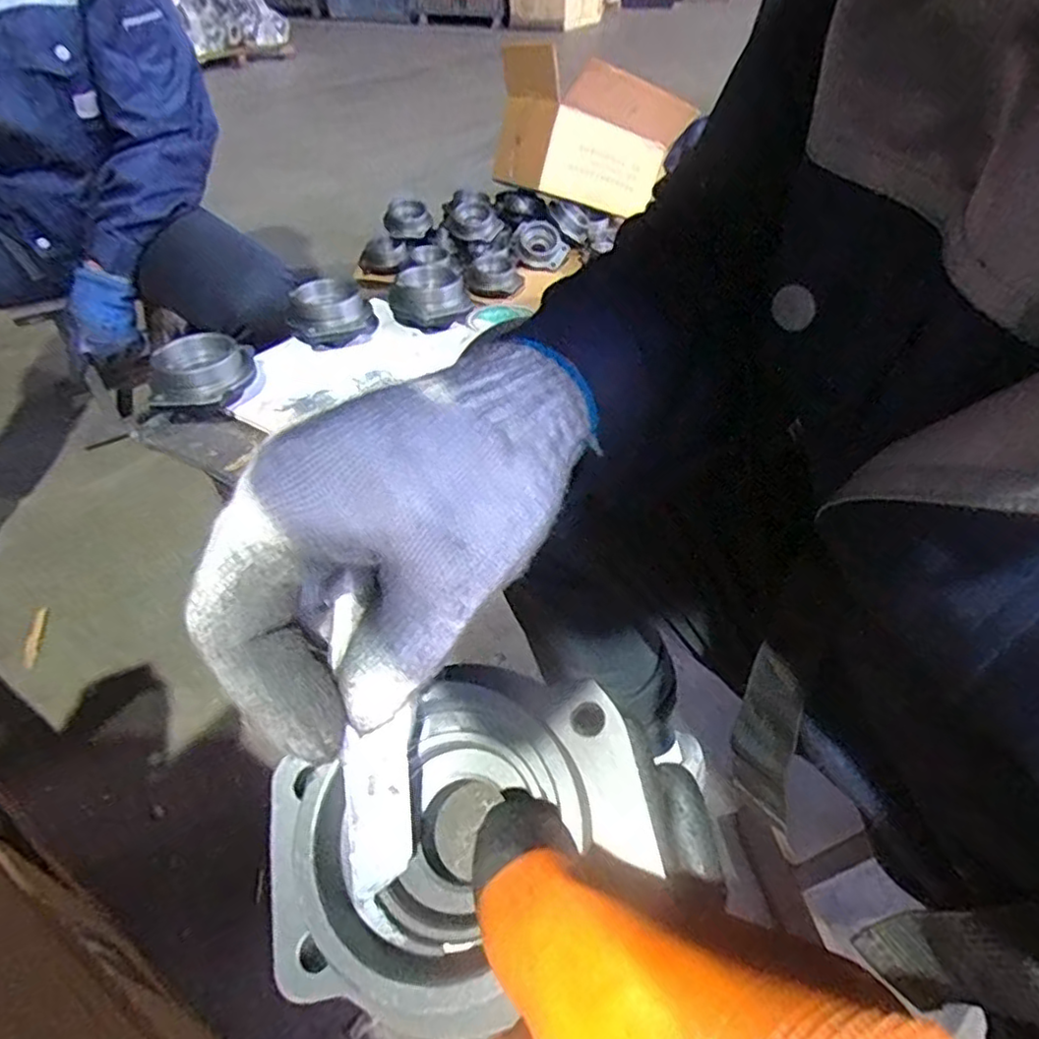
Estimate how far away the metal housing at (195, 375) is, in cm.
70.4
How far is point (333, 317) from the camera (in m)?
0.80
